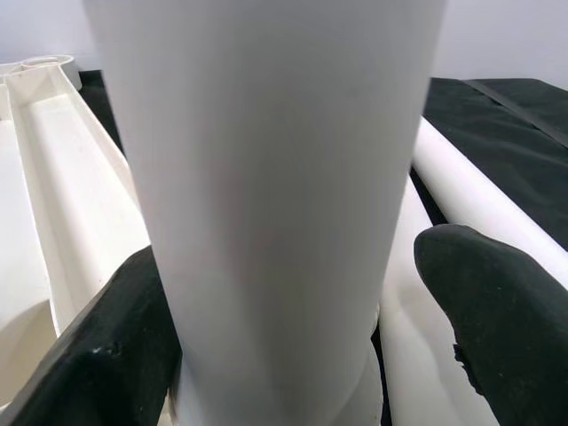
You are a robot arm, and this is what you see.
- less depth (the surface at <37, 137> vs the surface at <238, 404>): the surface at <238, 404>
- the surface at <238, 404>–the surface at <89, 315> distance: 0.03 m
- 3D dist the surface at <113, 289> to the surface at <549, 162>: 0.33 m
